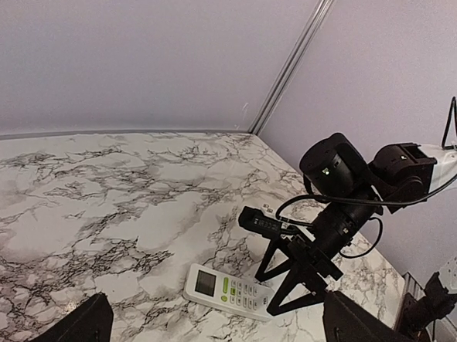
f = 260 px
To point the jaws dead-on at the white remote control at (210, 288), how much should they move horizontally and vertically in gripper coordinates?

left 7 mm, then down 188 mm

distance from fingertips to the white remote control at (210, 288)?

259 mm

